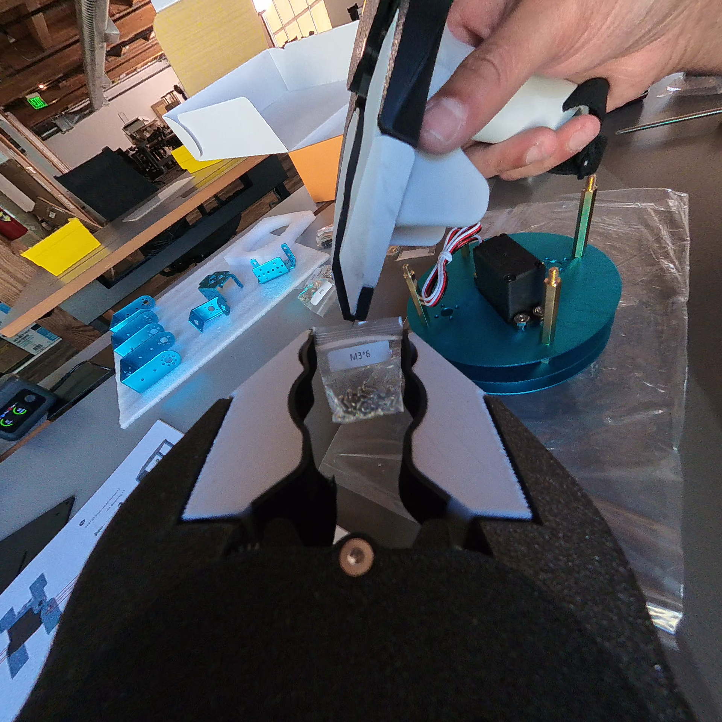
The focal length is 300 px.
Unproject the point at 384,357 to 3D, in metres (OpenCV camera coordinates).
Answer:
(0.011, -0.001, 0.141)

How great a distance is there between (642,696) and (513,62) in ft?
0.549

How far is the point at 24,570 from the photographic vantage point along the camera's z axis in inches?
10.09

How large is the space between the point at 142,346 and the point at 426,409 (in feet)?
1.370

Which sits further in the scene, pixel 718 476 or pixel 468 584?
pixel 718 476

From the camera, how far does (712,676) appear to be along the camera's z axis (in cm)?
10.4

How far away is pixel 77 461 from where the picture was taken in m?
0.331

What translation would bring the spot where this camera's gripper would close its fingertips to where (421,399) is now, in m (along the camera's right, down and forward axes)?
(0.020, 0.027, -0.055)

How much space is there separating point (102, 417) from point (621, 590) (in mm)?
481

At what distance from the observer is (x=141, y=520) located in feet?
0.198

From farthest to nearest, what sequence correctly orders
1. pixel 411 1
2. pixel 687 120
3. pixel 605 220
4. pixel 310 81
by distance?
pixel 310 81, pixel 687 120, pixel 605 220, pixel 411 1

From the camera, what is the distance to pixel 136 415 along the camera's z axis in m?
0.337

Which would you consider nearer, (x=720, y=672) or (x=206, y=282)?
(x=720, y=672)

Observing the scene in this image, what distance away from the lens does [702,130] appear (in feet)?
0.894

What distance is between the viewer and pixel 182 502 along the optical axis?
6.4 cm

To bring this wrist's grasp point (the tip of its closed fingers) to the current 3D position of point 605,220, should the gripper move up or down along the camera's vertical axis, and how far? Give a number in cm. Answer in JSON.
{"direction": "up", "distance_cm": 10.1}

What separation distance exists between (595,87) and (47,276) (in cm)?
166.9

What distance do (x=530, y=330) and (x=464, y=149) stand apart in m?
0.105

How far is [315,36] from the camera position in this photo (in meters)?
0.632

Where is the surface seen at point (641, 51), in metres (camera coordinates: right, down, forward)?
(0.121, -0.133, 0.130)

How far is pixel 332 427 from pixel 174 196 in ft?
4.477

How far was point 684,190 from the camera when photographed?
0.779ft

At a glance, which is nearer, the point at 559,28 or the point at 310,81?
the point at 559,28

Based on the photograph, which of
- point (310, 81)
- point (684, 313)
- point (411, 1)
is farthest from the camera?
point (310, 81)

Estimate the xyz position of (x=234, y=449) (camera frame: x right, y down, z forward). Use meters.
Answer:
(-0.032, 0.022, 0.076)

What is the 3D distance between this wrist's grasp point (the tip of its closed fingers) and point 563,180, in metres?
0.306

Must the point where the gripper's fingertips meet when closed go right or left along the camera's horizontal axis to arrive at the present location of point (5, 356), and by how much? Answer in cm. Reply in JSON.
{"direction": "left", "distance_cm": 358.7}
